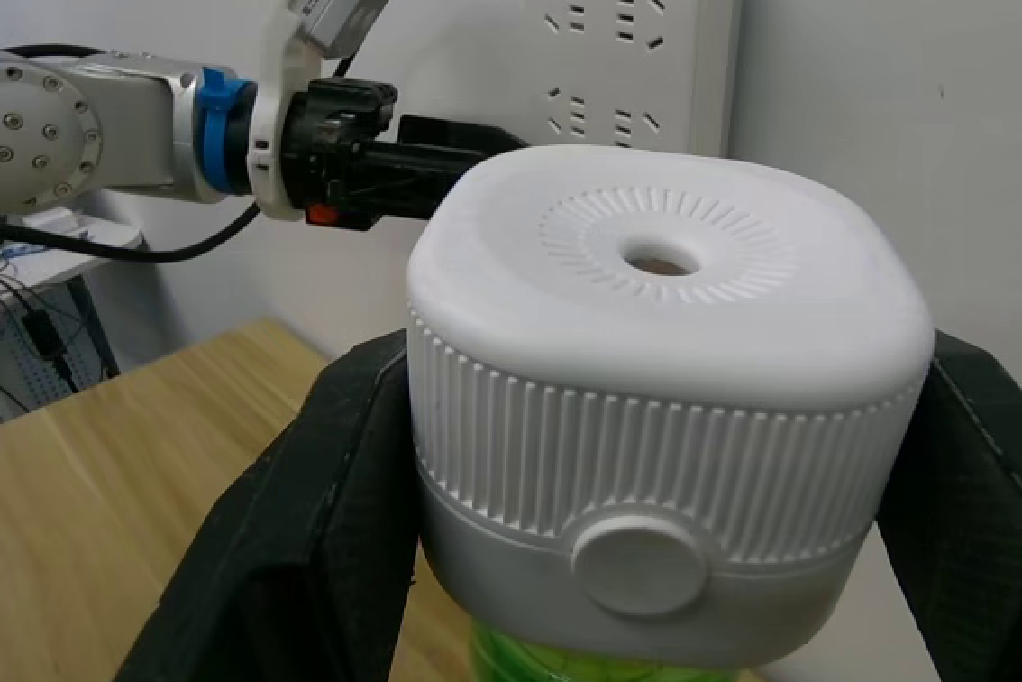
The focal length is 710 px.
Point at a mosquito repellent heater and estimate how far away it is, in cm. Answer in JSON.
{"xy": [666, 410], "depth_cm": 6.2}
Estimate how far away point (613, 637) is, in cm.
7.3
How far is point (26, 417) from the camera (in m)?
0.593
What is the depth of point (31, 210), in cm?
26.7
